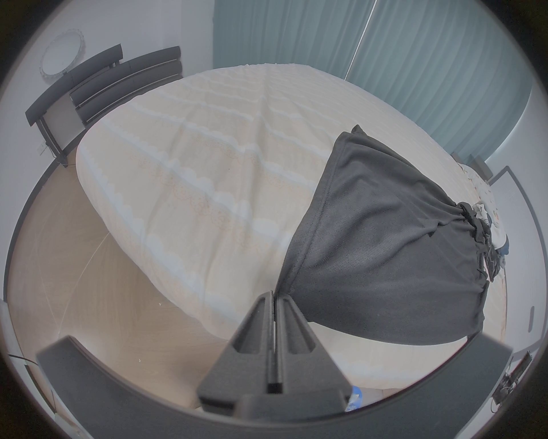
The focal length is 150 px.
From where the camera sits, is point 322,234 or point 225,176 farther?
point 225,176

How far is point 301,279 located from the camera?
11.2cm

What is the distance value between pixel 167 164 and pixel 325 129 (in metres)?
0.267

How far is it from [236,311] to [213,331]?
3.7cm

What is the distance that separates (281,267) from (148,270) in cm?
12.3

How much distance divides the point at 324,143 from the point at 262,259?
0.209 metres

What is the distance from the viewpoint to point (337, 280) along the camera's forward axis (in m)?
0.113

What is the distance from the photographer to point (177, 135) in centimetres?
17.3

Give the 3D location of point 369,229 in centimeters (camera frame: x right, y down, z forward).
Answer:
(10.2, 1.1, 14.0)

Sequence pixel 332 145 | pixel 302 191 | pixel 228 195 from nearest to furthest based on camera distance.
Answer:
1. pixel 228 195
2. pixel 302 191
3. pixel 332 145

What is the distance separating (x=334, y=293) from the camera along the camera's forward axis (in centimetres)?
11.0

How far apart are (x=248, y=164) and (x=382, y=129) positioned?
1.488 ft

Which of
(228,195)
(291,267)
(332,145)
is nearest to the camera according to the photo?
(291,267)

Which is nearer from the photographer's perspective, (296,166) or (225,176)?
(225,176)

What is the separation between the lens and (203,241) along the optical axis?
119mm

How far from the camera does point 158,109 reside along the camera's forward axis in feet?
0.680

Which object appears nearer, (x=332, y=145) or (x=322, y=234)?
(x=322, y=234)

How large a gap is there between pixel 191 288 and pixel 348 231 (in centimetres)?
14.9

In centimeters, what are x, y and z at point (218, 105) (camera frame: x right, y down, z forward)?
(-10.4, -21.8, 22.9)

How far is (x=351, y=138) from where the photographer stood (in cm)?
19.3

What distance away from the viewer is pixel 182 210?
12.7 centimetres

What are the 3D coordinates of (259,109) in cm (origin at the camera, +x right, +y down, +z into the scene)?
(-2.6, -19.6, 22.7)

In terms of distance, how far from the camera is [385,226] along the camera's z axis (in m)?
0.145
